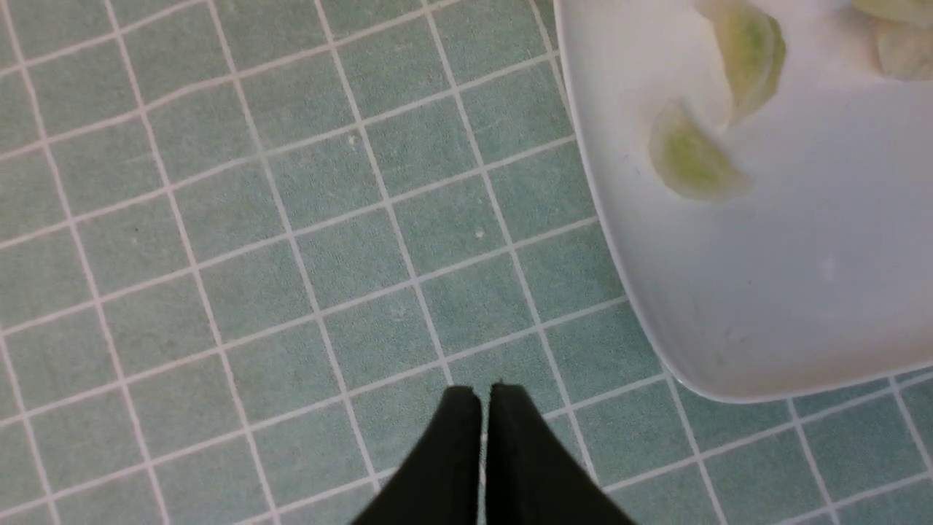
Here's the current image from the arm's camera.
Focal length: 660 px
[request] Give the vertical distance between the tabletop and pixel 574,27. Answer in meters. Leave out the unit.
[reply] 0.016
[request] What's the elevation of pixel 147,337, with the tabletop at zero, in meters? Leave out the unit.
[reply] 0.000
